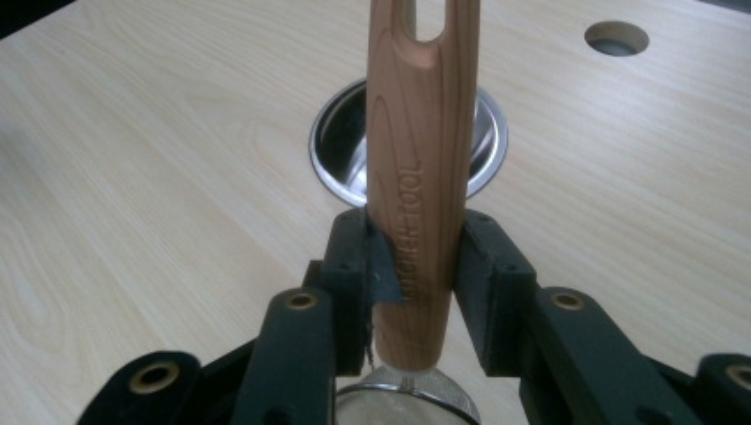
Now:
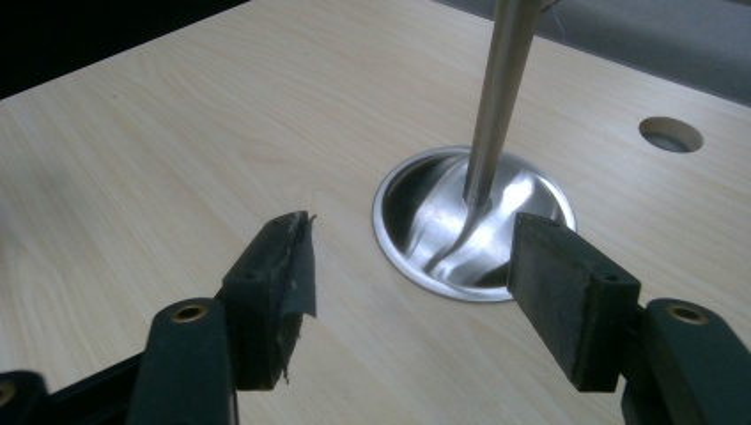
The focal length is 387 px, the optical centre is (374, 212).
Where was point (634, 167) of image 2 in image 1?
[574, 74]
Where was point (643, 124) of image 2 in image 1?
[590, 31]
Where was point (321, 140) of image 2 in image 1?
[263, 76]
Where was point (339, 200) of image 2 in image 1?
[279, 133]
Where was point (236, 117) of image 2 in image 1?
[181, 61]
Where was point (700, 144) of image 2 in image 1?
[646, 45]
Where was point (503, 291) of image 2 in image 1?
hidden
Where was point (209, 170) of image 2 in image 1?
[156, 115]
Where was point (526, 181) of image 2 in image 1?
hidden
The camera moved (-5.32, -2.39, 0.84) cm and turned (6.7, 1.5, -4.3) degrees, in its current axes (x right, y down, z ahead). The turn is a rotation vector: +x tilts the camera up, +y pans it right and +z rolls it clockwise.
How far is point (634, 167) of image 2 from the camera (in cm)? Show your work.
Same point in image 1: (574, 74)
Lens distortion: small
Corrected for the turn = (574, 74) rotated by (-6.7, -1.5, 4.3) degrees = (563, 139)
Shift in x = 563 - 634 = -71 px
Pixels from centre = 563 - 374 = 189 px
Depth = (focal length · move right - pixels from centre · move ahead) / shift = (387 · (-5.32) - 189 · 0.84) / (-71) = (-2058.84 - 158.76) / (-71) = -2217.6 / (-71) = 31.2 cm
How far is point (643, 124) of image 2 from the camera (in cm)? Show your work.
Same point in image 1: (590, 31)
Lens distortion: small
Corrected for the turn = (590, 31) rotated by (-6.7, -1.5, 4.3) degrees = (579, 101)
Shift in x = 579 - 643 = -64 px
Pixels from centre = 579 - 374 = 205 px
Depth = (focal length · move right - pixels from centre · move ahead) / shift = (387 · (-5.32) - 205 · 0.84) / (-64) = (-2058.84 - 172.2) / (-64) = -2231.04 / (-64) = 34.9 cm
